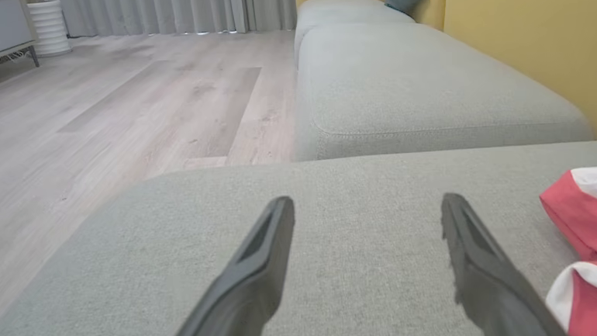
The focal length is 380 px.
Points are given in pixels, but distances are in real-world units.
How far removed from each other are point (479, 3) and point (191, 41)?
2.673 metres

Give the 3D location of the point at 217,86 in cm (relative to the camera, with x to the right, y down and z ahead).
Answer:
(-42.1, -44.3, 215.2)

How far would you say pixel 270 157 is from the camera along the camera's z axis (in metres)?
1.336

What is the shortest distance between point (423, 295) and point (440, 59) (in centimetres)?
81.4

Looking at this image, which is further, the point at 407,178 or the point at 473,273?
the point at 407,178

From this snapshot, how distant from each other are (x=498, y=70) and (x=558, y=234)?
2.259ft

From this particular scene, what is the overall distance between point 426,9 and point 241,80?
107.1 cm

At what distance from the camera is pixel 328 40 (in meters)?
1.247

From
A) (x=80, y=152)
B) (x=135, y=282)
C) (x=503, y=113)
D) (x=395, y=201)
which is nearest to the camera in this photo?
(x=135, y=282)

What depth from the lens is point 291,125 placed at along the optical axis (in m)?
1.589

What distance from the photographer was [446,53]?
39.93 inches

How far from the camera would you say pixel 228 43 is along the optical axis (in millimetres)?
3195

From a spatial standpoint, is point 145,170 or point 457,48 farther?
point 145,170

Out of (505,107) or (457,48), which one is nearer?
(505,107)

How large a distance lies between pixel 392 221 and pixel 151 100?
1860 mm

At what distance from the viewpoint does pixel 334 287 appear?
0.285m

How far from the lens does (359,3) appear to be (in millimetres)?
2155

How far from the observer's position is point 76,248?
39.8 centimetres

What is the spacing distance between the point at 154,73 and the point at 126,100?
1.806 ft

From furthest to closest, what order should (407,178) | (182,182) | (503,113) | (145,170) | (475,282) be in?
(145,170), (503,113), (182,182), (407,178), (475,282)

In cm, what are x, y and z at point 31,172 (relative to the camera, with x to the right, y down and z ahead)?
(-86.2, 1.9, 137.6)

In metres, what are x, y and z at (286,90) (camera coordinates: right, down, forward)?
(-0.051, -0.403, 2.018)

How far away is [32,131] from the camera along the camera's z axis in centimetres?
173.5
